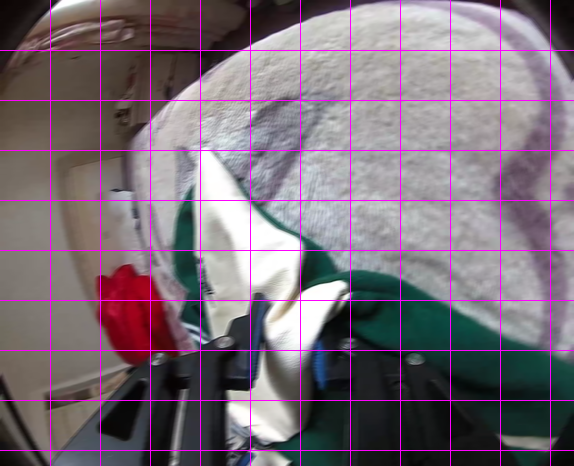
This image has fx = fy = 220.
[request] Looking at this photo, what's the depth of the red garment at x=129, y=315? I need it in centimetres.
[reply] 85.5 cm
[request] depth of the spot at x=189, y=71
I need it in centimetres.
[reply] 91.8 cm
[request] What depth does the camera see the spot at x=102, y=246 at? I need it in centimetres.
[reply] 114.0 cm
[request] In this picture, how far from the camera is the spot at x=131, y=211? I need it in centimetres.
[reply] 94.2 cm
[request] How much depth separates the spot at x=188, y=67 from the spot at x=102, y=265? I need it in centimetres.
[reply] 26.8 cm
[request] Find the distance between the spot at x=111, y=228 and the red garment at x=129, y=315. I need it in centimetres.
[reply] 67.5 cm
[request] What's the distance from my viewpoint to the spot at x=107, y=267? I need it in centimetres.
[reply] 119.4 cm
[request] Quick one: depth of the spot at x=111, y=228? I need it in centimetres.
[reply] 114.9 cm
